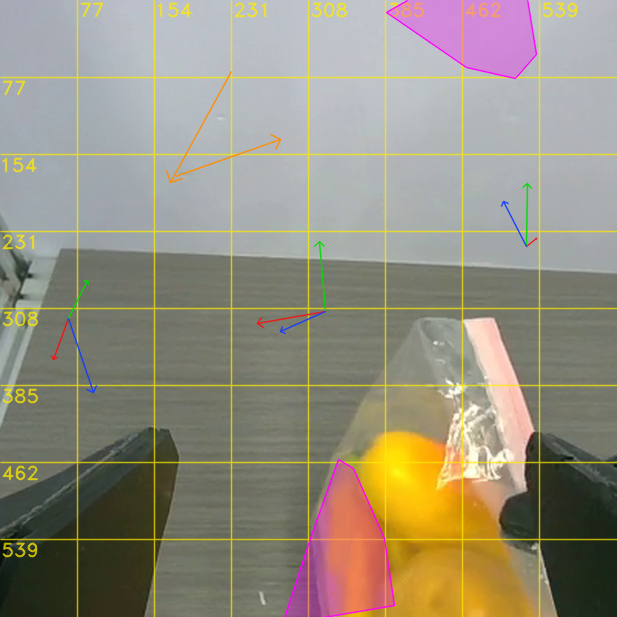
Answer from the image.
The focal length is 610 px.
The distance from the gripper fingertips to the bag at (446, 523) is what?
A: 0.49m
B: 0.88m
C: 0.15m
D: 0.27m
C: 0.15m
